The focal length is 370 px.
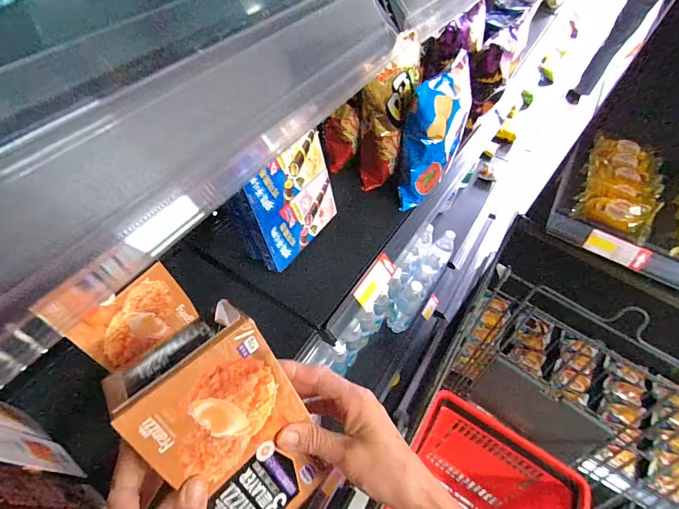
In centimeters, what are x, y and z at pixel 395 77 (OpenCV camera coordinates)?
(8.2, -26.0, 53.9)

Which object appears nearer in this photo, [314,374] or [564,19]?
[314,374]

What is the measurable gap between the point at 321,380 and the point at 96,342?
0.227 meters

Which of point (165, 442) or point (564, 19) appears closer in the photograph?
point (165, 442)

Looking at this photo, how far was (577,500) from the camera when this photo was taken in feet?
2.286

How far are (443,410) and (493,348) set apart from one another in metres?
0.183

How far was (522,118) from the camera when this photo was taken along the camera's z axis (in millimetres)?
1987

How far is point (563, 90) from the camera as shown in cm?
234.1

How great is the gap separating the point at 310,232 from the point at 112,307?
28.0 cm

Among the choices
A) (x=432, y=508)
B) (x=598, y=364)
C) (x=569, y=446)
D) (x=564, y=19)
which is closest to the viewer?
(x=432, y=508)

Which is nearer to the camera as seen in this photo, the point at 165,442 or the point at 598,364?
the point at 165,442

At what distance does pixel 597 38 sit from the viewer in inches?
82.73

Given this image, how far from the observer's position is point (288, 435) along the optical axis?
30.9cm

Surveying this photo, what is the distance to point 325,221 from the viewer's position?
587 mm

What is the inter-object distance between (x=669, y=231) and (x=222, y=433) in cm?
74.6

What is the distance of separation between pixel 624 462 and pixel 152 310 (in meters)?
1.119

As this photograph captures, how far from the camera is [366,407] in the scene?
1.035 feet

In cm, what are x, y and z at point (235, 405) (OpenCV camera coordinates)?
(-7.9, 11.5, 27.9)

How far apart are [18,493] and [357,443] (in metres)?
0.238

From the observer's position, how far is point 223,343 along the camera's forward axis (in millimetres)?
262

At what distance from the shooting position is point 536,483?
803 millimetres

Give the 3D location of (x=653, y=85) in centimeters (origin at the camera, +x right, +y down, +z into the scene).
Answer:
(55.9, -30.1, 65.1)

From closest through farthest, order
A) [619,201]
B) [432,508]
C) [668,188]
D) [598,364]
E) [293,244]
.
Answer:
[432,508] → [293,244] → [619,201] → [668,188] → [598,364]
